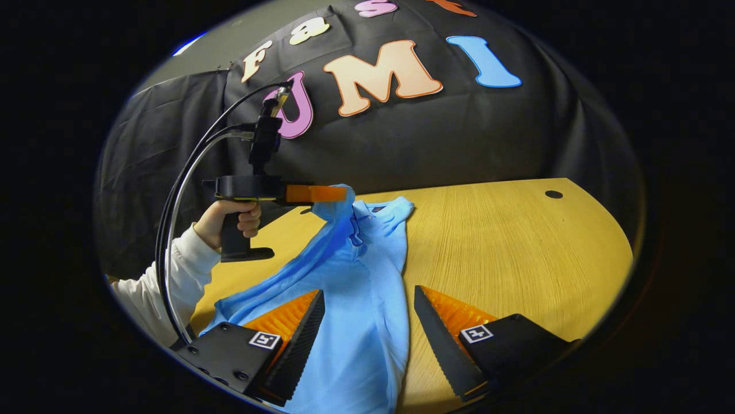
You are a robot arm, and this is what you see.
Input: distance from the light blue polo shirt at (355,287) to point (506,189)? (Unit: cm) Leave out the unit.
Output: 48.6
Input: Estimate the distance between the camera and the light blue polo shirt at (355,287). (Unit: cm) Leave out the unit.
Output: 24.9
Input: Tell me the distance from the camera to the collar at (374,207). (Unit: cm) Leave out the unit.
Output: 54.6
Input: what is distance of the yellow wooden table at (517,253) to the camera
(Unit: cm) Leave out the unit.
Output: 20.3
